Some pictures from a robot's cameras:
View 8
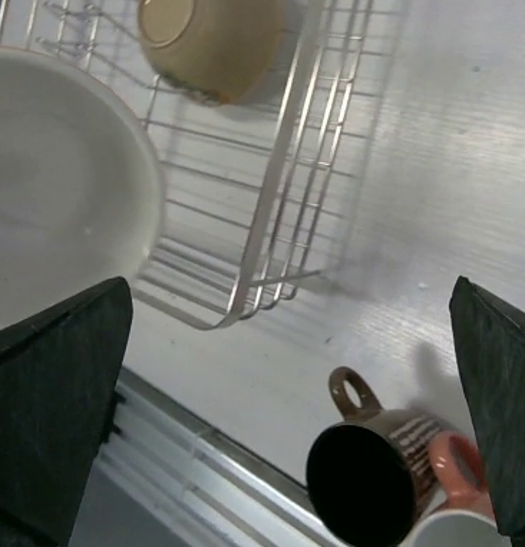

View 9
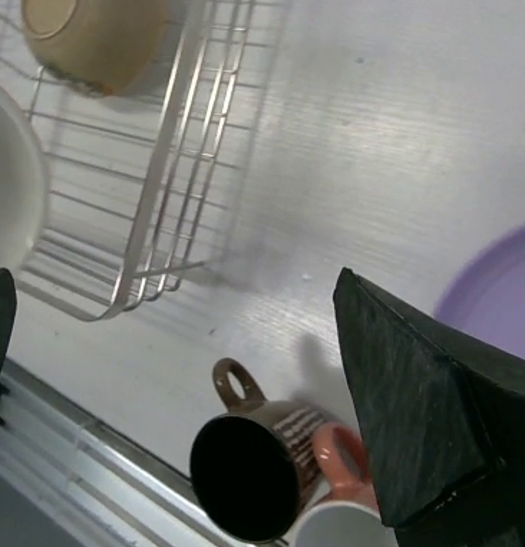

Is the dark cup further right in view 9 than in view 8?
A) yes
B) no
B)
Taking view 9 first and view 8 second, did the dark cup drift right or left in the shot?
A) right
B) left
A)
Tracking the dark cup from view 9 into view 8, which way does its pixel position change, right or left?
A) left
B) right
B)
